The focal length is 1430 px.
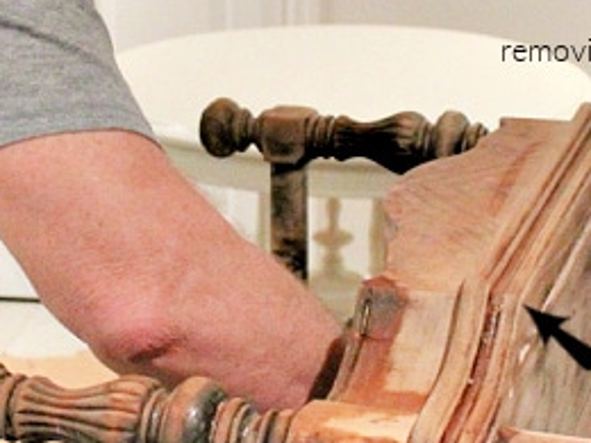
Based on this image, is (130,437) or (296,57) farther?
(296,57)

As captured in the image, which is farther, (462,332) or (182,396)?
(462,332)

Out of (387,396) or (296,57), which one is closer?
(387,396)

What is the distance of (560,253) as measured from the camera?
95 centimetres

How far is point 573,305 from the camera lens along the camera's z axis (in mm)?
995

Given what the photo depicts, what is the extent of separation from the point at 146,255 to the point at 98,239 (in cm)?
3

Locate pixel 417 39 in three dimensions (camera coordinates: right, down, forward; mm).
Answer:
(163, -244, 1922)

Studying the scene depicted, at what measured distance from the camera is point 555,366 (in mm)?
946

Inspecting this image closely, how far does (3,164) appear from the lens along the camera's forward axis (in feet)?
2.44

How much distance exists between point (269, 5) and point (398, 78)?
3.42 feet

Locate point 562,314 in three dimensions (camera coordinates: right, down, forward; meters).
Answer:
(0.17, 0.06, 0.95)

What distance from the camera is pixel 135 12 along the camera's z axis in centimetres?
285

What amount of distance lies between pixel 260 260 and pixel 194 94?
3.14 ft

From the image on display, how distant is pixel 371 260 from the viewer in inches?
107

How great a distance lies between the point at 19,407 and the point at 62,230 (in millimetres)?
102

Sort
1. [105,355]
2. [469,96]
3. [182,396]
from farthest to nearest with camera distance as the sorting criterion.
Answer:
1. [469,96]
2. [105,355]
3. [182,396]

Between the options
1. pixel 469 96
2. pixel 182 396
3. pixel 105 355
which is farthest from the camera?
pixel 469 96

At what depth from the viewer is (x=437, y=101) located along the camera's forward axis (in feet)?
5.81

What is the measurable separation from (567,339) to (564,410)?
0.10m

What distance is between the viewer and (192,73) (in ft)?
5.92

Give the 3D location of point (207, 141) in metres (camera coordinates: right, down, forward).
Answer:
(-0.08, -0.07, 1.23)

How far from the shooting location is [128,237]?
2.48 feet

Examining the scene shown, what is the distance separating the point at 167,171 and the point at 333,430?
7.0 inches
